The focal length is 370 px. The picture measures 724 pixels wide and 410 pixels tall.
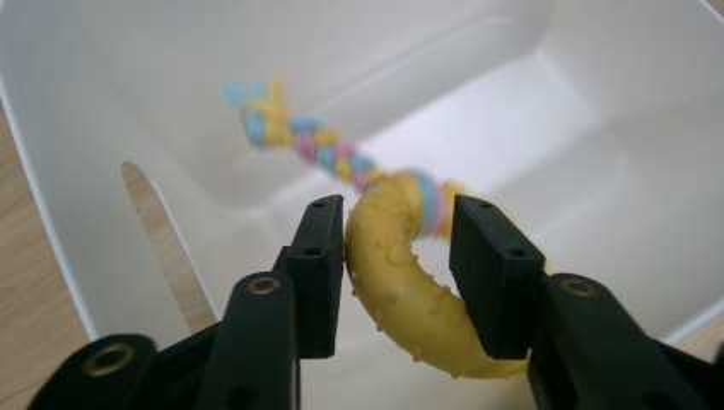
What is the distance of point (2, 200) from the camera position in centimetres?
25.4

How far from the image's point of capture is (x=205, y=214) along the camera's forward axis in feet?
0.692

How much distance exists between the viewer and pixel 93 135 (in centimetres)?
12.7

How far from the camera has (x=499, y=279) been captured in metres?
0.073

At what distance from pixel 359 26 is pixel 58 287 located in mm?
253

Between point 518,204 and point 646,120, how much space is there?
3.41 inches

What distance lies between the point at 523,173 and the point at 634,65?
8.3 cm

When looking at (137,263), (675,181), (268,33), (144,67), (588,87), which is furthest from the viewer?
(588,87)

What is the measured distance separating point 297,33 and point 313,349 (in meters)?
0.176

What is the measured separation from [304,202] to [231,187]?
47 millimetres

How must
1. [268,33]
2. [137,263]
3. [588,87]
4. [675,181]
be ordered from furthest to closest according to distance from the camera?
[588,87] → [675,181] → [268,33] → [137,263]

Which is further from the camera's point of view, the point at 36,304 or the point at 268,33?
the point at 36,304

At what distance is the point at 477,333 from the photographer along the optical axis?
0.277 ft

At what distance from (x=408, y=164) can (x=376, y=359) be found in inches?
4.84

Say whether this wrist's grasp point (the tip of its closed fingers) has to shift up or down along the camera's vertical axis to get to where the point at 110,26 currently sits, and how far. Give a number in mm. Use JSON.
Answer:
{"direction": "up", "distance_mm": 72}

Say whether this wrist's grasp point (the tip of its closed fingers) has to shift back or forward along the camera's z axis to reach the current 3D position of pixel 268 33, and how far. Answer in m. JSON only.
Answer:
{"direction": "forward", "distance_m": 0.074}

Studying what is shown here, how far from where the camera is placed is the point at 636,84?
0.213 m

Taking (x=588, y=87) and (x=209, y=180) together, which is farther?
(x=588, y=87)

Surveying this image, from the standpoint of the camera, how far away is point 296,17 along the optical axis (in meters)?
0.190

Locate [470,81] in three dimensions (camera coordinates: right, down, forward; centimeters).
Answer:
(7.5, -8.6, 25.6)

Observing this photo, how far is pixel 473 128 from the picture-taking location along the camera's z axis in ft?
0.815

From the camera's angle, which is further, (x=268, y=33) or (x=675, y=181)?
(x=675, y=181)

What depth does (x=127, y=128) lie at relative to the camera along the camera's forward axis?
6.00 inches

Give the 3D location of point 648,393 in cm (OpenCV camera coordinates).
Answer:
(3.6, 2.4, 4.7)

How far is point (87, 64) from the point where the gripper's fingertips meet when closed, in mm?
123

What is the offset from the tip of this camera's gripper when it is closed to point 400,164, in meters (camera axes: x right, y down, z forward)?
(0.016, -0.034, 0.131)

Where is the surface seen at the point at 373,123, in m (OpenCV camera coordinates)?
(0.007, -0.055, 0.251)
